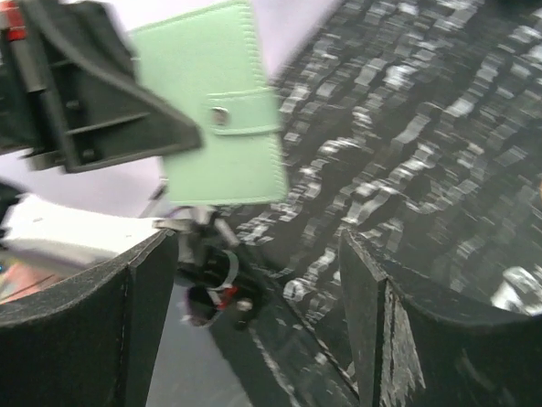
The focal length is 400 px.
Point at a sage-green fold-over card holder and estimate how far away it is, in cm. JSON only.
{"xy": [196, 49], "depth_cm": 20.5}
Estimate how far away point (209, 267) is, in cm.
58.1
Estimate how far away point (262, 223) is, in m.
0.64
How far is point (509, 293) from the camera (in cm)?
39.5
